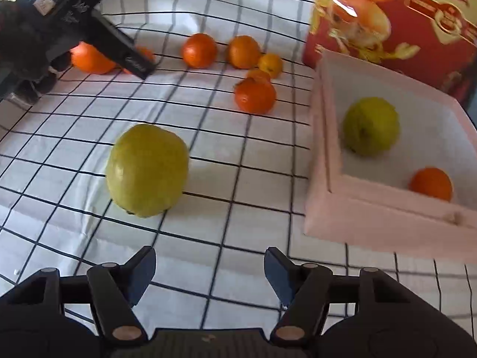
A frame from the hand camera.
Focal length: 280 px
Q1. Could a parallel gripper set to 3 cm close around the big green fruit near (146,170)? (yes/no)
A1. No.

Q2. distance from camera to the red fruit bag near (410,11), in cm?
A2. 21.2 cm or so.

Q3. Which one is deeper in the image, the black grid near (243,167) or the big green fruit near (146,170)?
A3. It's the black grid.

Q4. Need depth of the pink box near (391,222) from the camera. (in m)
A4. About 0.160 m from the camera.

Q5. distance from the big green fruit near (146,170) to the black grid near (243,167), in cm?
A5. 9.9 cm or so.

